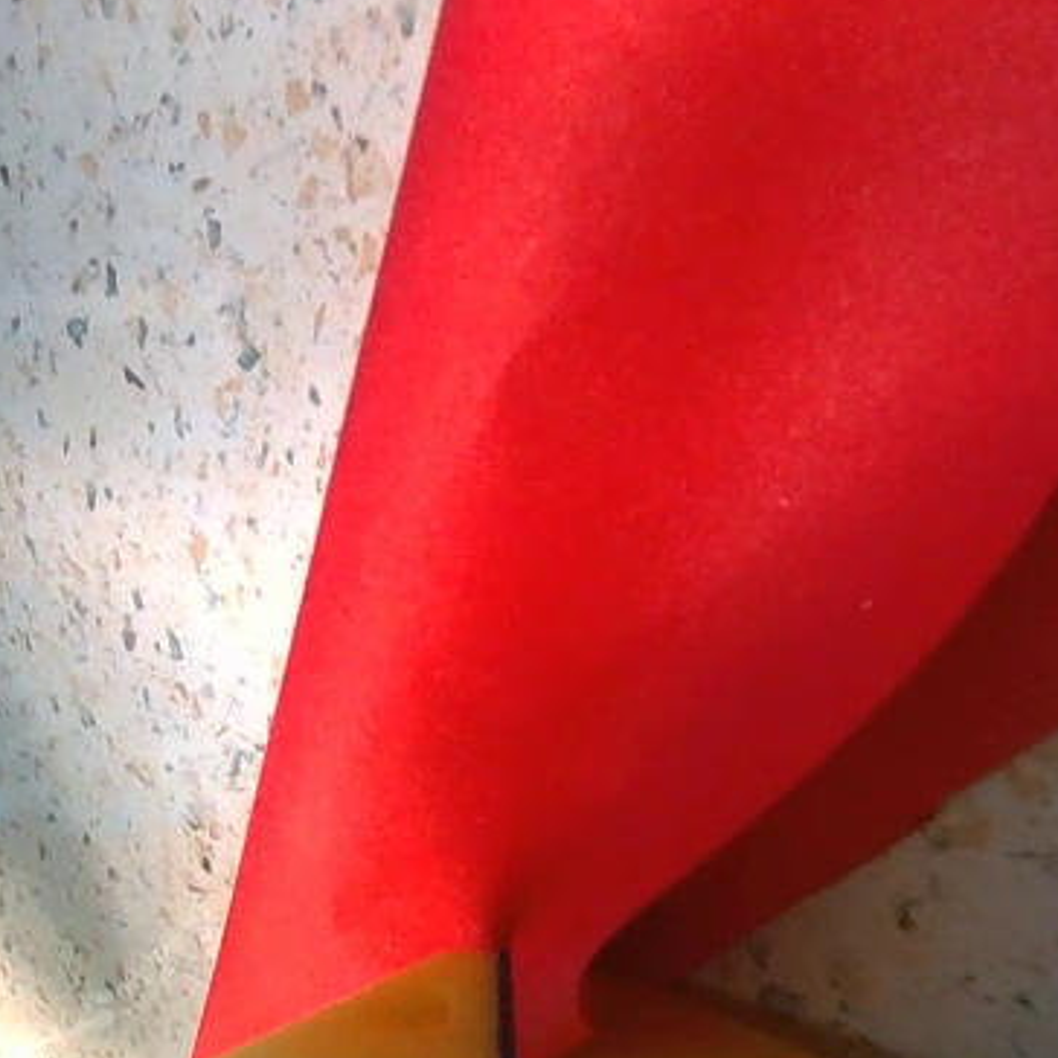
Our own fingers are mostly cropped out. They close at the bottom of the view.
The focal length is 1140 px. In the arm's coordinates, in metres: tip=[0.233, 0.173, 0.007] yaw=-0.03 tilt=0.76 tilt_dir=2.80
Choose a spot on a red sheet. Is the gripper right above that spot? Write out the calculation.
Red sheet: pixel (879, 254)
Spot straight below the gripper: (542, 1001)
Error right in the image ≈ 0.027 m
Error up in the image ≈ 0.059 m
Image right, in the arm's axes = (cos(yaw), sin(yaw)) = (cos(-0.03), sin(-0.03)) = (1.000, -0.030)
Image up, in the arm's axes = (-sin(yaw), cos(yaw)) = (0.030, 1.000)
Move = error right × image right + error up × image up = 0.027 × (1.000, -0.030) + 0.059 × (0.030, 1.000) = (0.029, 0.058) m
Goal = tip + move = (0.233, 0.173) + (0.029, 0.058) = (0.262, 0.231) m
Distance to move = √(0.029² + 0.058²) = 0.065 m
Lined up (within 0.02 m)? 0.065 ≥ 0.02, so no
